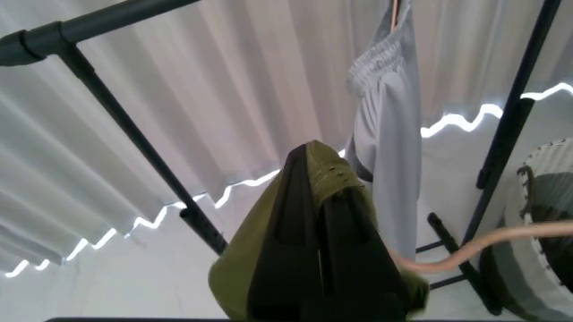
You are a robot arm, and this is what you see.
The camera's distance to the point at (312,132) comes out to 1.45 meters.
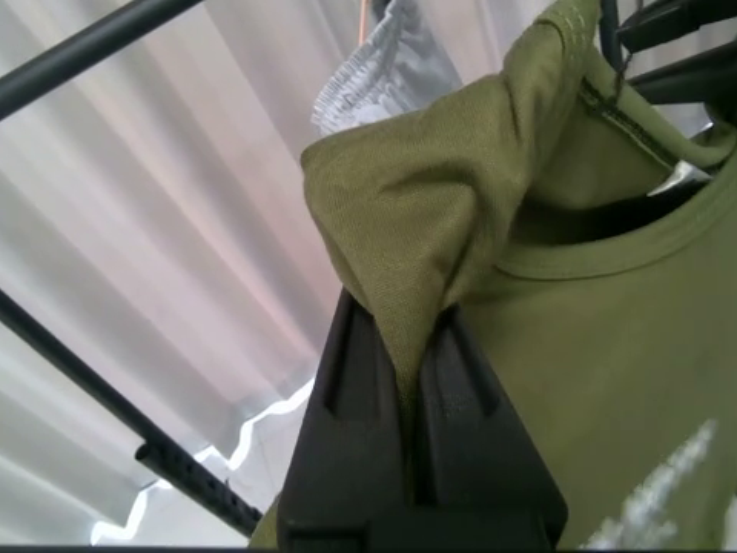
The camera's distance to the point at (103,254) comes out to 1.13 meters.
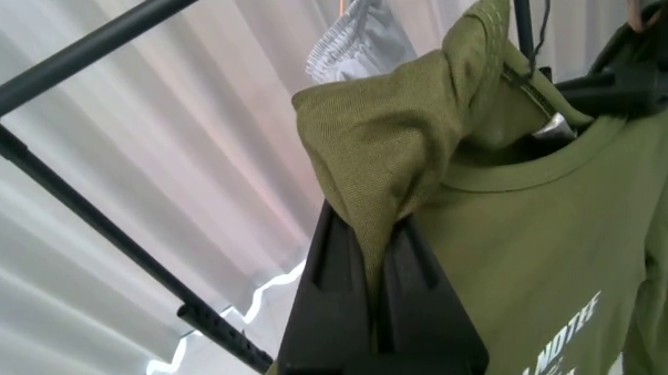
The camera's distance to the point at (133,80) comes out to 1.00 meters.
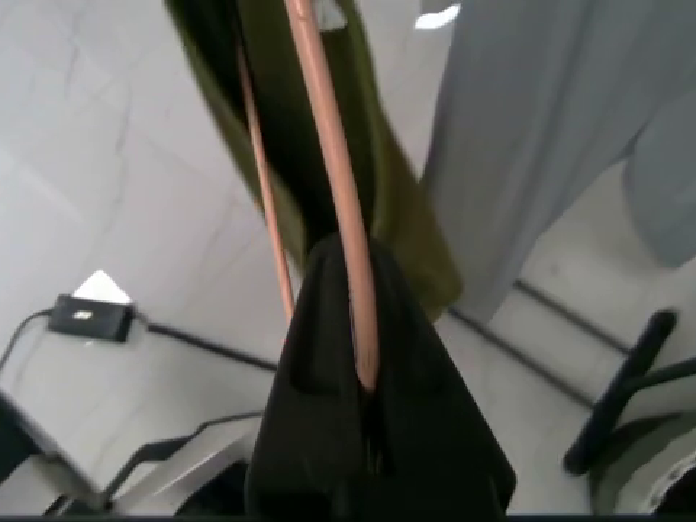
The camera's distance to the point at (115,254) comes out to 1.25 meters.
